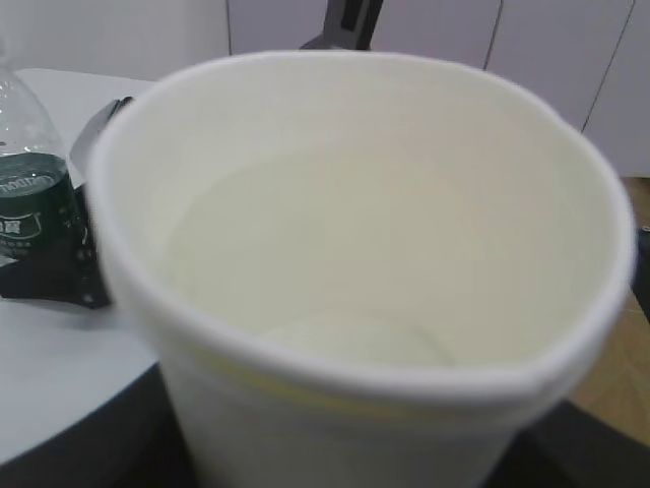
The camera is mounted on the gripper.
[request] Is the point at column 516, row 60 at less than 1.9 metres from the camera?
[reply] yes
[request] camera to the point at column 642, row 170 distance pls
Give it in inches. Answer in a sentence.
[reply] From the lens, the point at column 642, row 170 is about 45.3 inches away.
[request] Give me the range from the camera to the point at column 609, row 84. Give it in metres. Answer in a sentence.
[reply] The distance between the lens and the point at column 609, row 84 is 1.045 metres.
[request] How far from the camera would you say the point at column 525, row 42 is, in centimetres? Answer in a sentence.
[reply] From the lens, the point at column 525, row 42 is about 102.2 centimetres away.
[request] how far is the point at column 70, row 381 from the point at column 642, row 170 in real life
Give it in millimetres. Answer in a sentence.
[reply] The distance of the point at column 642, row 170 from the point at column 70, row 381 is about 1241 millimetres.
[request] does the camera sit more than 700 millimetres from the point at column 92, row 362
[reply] no
